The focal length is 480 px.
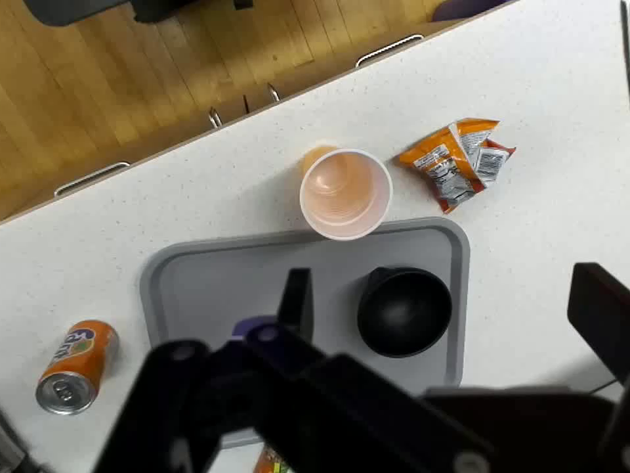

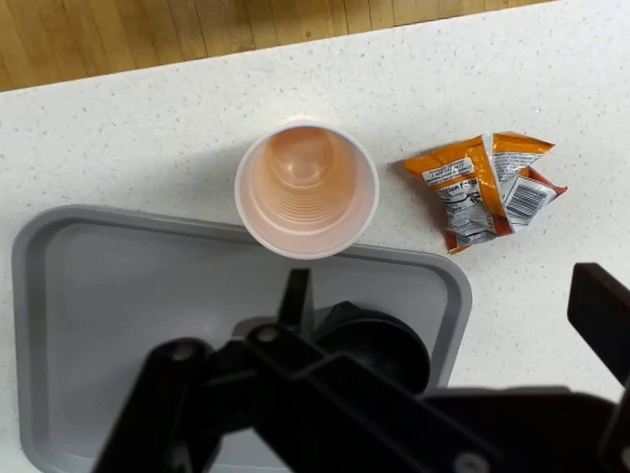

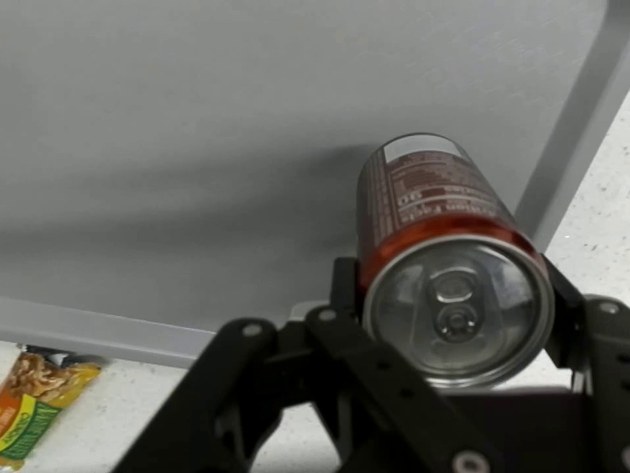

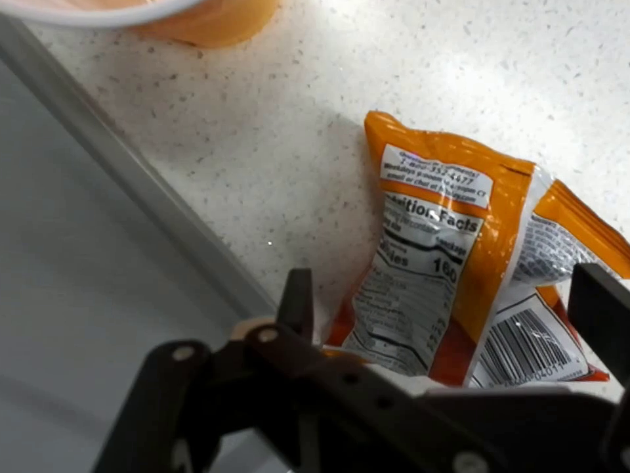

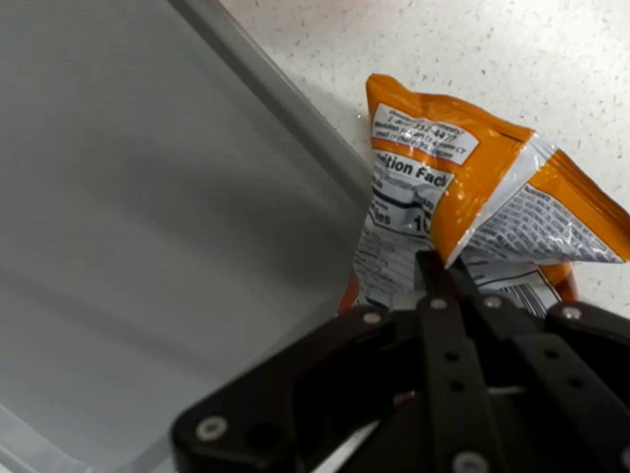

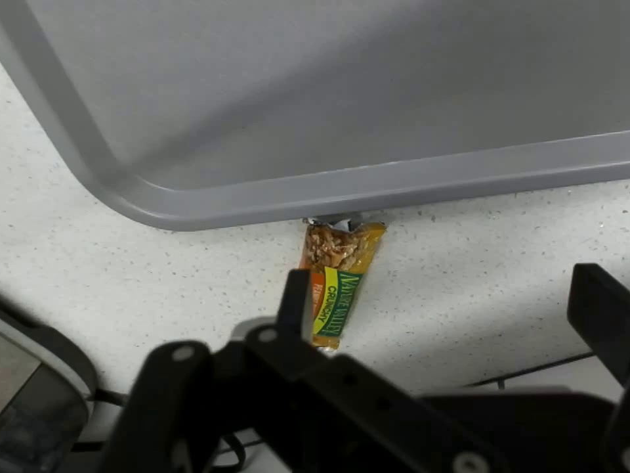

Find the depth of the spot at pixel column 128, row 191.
11.7 inches

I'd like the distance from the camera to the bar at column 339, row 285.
12.0 inches

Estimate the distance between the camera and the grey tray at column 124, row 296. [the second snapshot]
18.0 inches

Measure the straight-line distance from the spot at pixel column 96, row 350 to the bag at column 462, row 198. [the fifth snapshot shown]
10.1 inches

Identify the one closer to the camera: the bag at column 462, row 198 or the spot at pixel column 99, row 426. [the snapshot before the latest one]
The bag at column 462, row 198

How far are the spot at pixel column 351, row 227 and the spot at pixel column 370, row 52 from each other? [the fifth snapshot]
3.7 inches

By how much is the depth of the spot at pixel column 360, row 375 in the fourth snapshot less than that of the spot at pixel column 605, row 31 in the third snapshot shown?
5.2 inches

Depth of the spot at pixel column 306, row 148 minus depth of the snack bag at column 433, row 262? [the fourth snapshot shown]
1.7 inches

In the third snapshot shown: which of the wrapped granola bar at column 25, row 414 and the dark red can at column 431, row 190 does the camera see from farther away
The wrapped granola bar

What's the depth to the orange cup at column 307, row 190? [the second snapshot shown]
16.6 inches

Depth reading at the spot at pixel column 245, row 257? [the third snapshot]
11.4 inches

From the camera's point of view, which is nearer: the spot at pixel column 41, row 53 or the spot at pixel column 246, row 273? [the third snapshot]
The spot at pixel column 41, row 53

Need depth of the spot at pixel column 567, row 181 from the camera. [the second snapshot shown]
17.2 inches

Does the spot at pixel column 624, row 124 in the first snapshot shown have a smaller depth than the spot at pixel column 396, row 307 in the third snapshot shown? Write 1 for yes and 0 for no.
0

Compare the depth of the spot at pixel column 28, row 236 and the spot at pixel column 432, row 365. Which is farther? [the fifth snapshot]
The spot at pixel column 28, row 236

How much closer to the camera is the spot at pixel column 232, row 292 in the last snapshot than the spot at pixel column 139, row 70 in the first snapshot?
36.9 inches

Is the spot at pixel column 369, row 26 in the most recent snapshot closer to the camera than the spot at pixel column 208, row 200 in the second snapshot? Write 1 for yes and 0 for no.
1

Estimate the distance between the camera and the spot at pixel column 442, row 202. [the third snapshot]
5.7 inches

